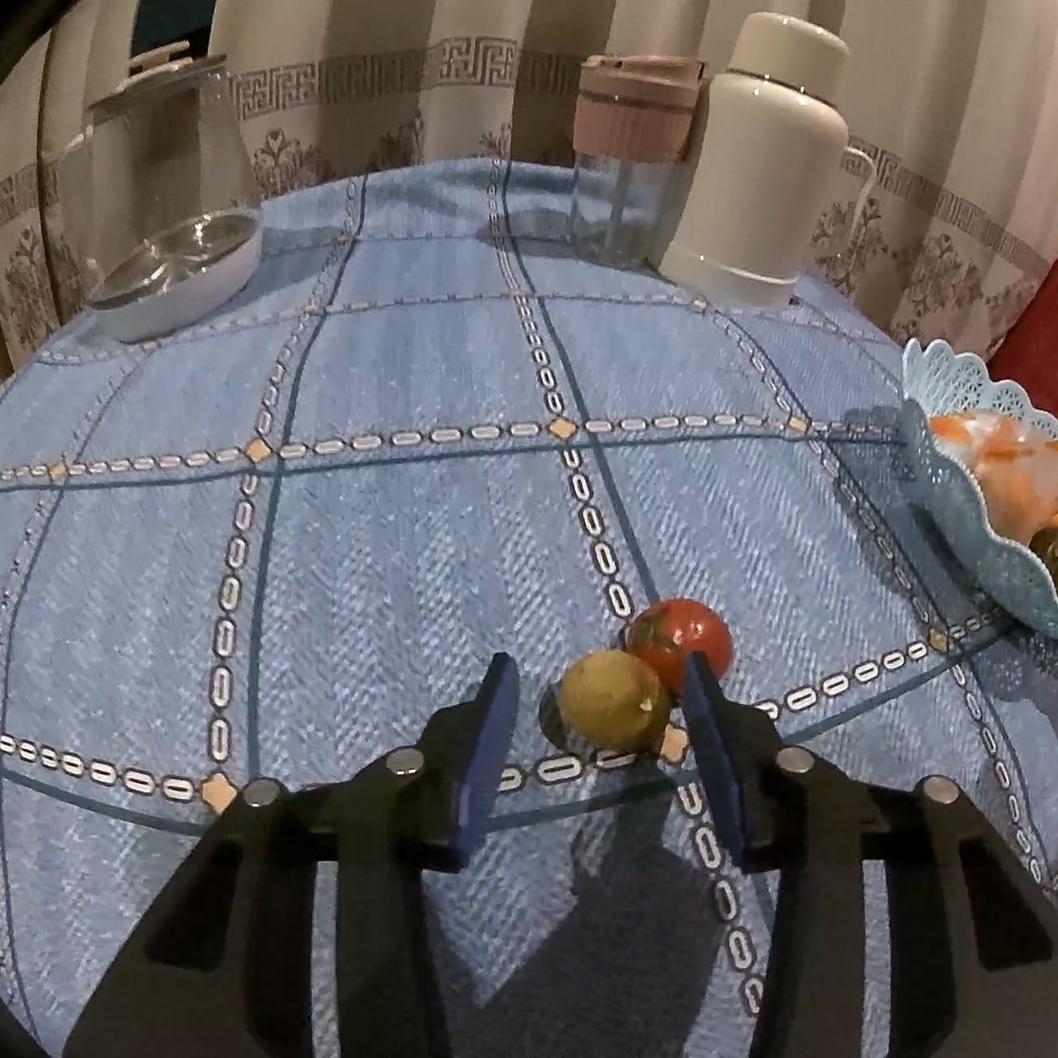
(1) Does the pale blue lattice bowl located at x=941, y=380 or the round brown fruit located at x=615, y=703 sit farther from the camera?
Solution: the pale blue lattice bowl
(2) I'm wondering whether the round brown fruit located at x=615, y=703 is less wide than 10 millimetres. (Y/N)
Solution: N
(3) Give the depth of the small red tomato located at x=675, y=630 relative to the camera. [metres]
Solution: around 0.131 metres
